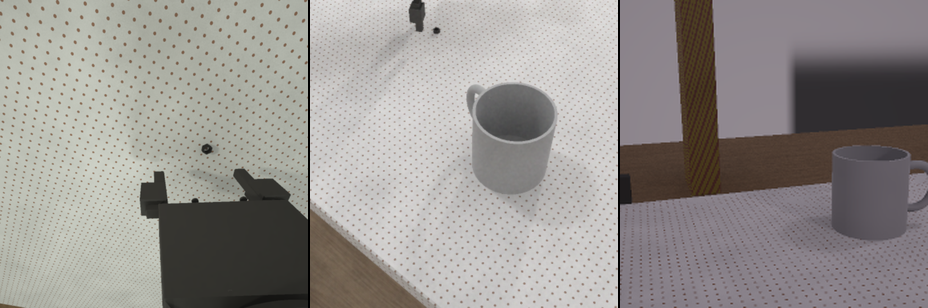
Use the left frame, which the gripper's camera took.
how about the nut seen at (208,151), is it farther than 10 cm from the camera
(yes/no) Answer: Yes
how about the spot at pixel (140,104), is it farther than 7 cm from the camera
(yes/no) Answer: Yes
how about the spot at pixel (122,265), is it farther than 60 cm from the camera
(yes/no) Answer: No
